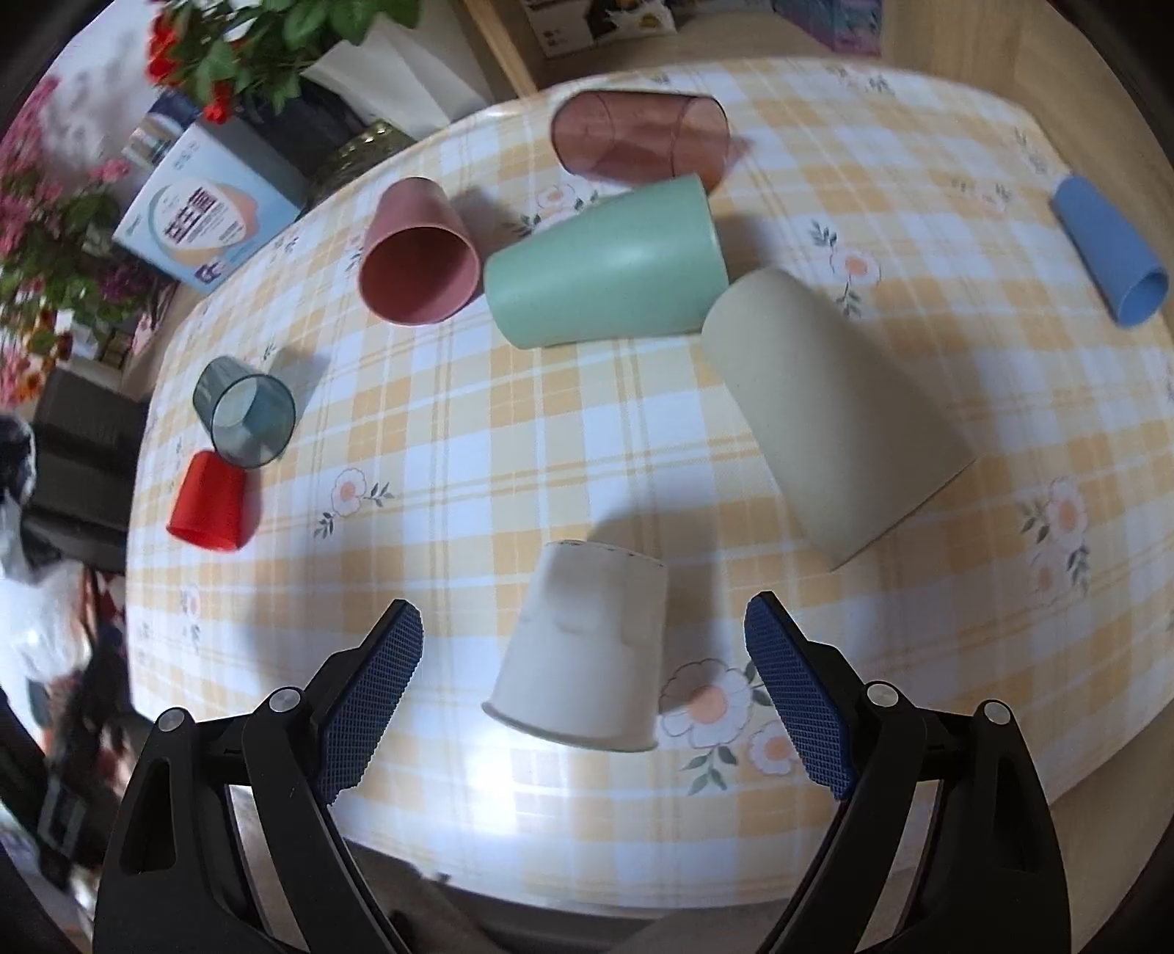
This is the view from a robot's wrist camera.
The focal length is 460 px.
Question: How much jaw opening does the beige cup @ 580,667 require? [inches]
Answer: 2.0 inches

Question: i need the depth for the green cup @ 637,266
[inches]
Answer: 6.4 inches

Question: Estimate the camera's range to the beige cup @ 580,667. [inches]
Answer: 5.3 inches

